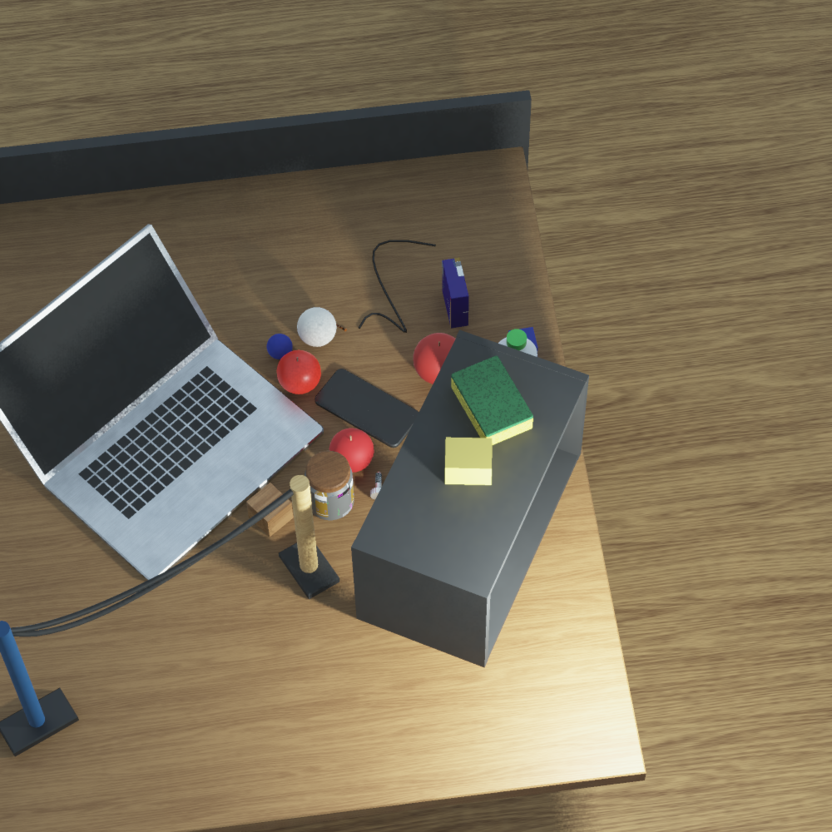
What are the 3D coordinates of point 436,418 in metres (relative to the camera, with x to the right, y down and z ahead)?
(0.029, 0.004, 3.072)

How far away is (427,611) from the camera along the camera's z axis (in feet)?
9.96

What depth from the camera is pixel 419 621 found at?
3.08 m

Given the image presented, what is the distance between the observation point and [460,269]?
3371mm

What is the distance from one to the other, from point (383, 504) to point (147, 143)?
81.4cm

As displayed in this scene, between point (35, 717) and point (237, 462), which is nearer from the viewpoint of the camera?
point (35, 717)

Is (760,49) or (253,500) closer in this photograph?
(253,500)

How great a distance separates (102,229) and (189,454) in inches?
18.00

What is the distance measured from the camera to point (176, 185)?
11.690 feet

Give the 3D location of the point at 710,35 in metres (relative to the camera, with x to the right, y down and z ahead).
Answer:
(0.613, -0.791, 4.565)

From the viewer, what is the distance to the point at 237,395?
10.953ft

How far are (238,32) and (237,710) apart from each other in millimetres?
1934

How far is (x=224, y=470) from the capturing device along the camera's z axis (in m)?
3.27

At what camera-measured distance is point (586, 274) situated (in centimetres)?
425.5

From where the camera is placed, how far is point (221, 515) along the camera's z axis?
323.2 cm

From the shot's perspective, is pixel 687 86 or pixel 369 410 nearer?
pixel 369 410

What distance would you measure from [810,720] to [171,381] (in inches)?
49.82
